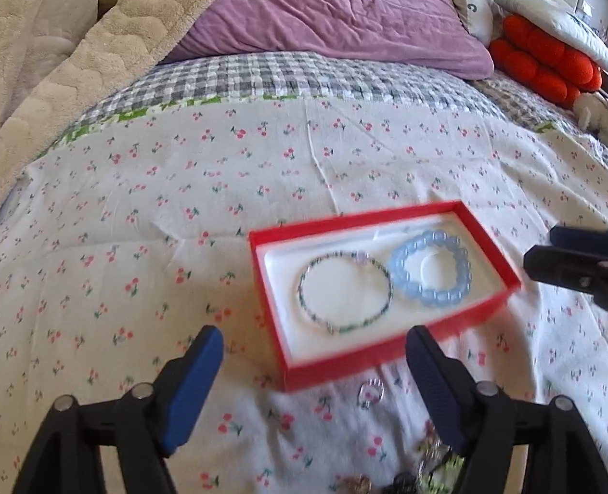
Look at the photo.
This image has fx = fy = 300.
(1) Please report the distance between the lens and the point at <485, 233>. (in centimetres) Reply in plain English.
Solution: From where the picture was taken, the point at <485, 233> is about 20.3 centimetres away.
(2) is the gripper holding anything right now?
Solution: No, the fingers are open and nothing is visibly gripped between them.
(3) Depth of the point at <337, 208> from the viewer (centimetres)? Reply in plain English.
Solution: The photo places the point at <337, 208> at a depth of 26.5 centimetres.
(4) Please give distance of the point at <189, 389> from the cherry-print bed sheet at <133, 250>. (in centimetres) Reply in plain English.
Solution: Taking depth into account, the point at <189, 389> and the cherry-print bed sheet at <133, 250> are 19.2 centimetres apart.
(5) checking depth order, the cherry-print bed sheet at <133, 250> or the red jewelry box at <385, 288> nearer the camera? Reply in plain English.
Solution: Measured from the camera, the closer of the cherry-print bed sheet at <133, 250> and the red jewelry box at <385, 288> is the red jewelry box.
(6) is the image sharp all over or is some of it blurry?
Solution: It's a bit soft overall, with some blur on the small items near the bottom edge.
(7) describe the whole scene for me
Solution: An open red-edged box with a white interior sits on white fabric with a small red print, holding a thin beaded bracelet and a chunky light blue one. A small ring-like item and some other jewelry-like pieces lie in front of it, between dark gripper fingers. Behind are a checkered cloth, a mauve pillow or cushion, a beige fleecy blanket and a puffy red-orange item.
